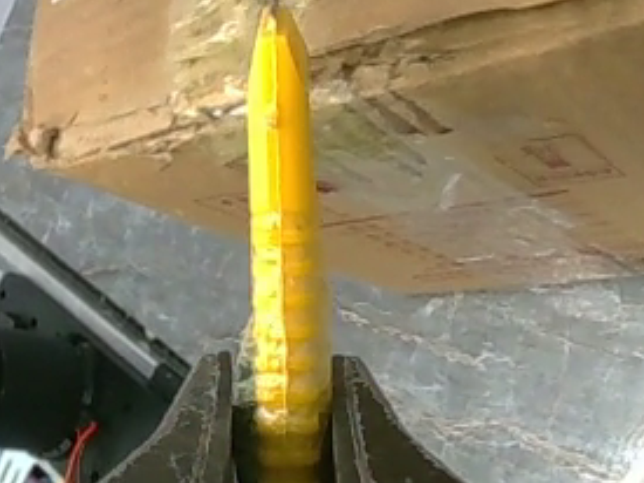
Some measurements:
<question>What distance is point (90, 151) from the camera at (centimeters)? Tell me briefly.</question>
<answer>Looks like 22.7 centimeters.</answer>
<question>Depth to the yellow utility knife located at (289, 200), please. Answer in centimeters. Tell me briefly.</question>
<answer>The yellow utility knife located at (289, 200) sits about 11.4 centimeters away.</answer>
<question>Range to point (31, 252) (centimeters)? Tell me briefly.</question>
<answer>Somewhere near 56.1 centimeters.</answer>
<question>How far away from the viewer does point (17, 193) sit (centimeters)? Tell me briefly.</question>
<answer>Maybe 58.7 centimeters.</answer>
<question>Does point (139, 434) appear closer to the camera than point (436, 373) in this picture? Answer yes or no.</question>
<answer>No</answer>
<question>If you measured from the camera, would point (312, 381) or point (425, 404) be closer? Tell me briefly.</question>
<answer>That would be point (312, 381).</answer>
